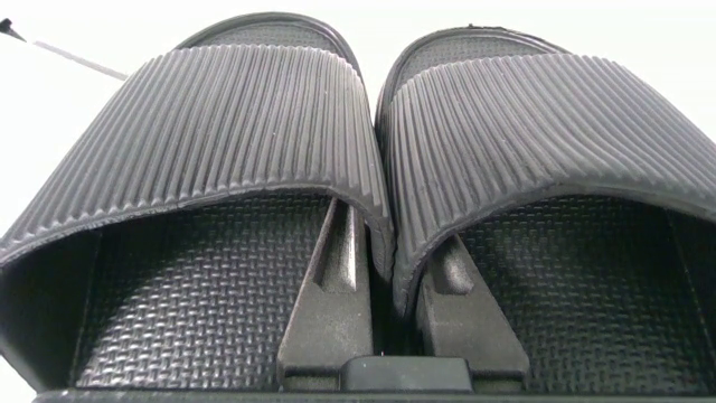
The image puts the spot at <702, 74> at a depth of thirty-one centimetres.
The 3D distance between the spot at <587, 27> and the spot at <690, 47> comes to nine centimetres.
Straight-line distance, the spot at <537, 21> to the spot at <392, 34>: fourteen centimetres.
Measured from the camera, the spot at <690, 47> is thirty-three centimetres away.
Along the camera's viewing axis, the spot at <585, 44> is thirty-four centimetres out.
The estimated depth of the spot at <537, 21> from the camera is thirty-five centimetres.
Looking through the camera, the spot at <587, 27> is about thirty-five centimetres away.
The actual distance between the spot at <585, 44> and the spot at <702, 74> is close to ten centimetres.
